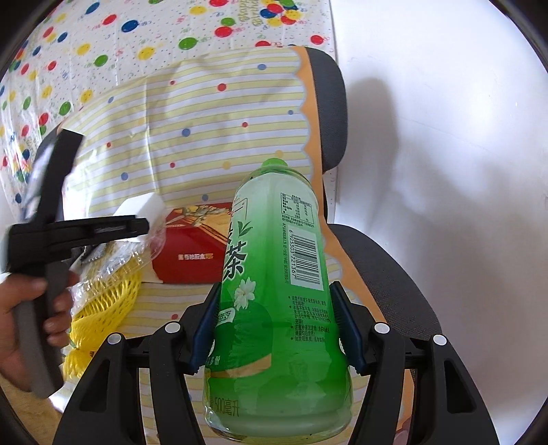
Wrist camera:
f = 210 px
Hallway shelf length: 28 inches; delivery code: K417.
Range to pixel (323, 320)?
Answer:
approximately 0.088 meters
Compute the depth of pixel (380, 175) in camera coordinates.
Answer:
approximately 0.555 meters
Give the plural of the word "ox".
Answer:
Oxen
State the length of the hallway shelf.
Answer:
28 inches
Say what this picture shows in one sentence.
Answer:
A black gripper is around a green bottle in front of a cloth-draped chair, with a hand holding a black device at the left.
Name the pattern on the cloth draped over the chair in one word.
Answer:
Striped
How far does the green bottle near (274, 291) lie from the point of view of this shot?
Answer:
approximately 0.090 meters
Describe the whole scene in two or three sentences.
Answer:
A green plastic bottle with a label sits between black gripper fingers at the bottom of the view. Behind it, a dark chair is draped with a striped cloth and has a red patterned item and something bright yellow on it. A blurry hand holds a black device on the left, and the background is a plain white surface beside a colourful dotted one.
